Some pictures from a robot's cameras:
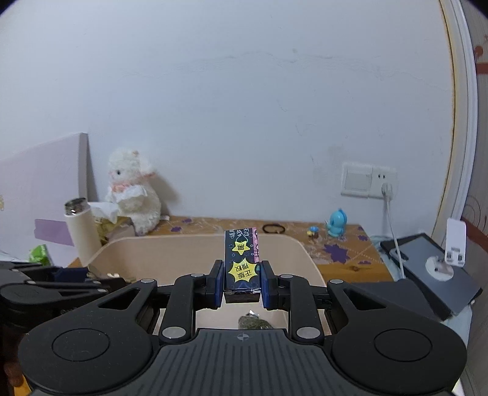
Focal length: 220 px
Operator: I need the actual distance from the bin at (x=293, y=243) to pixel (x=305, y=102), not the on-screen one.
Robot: approx. 377 mm
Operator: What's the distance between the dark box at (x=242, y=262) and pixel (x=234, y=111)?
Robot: approx. 495 mm
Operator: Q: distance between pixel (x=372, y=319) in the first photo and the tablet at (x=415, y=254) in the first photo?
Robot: approx. 625 mm
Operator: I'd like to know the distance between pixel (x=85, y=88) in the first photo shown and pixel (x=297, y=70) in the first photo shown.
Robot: approx. 650 mm
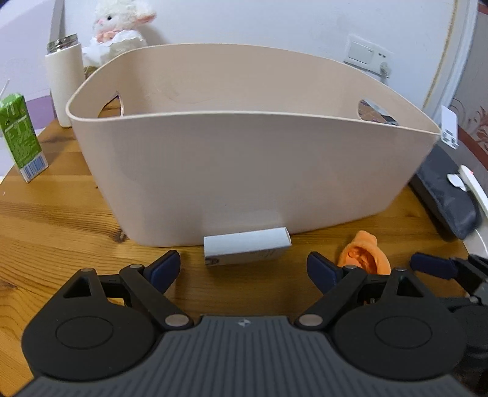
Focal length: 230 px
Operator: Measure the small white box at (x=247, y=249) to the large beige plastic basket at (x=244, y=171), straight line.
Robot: approx. 56 mm
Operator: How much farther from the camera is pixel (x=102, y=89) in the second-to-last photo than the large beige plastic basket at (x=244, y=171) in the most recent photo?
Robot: 415 mm
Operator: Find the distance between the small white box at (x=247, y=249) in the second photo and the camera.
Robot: approx. 144 mm
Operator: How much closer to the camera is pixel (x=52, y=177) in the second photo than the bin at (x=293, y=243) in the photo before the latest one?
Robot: 112 mm
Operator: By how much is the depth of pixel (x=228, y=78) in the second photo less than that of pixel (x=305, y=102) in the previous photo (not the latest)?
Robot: 246 mm
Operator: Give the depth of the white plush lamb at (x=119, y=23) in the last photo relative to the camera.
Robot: approx. 310 mm
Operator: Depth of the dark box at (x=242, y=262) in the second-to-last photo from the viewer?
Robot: approx. 129 mm
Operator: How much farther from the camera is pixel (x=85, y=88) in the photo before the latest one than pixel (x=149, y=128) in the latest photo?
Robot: 444 mm
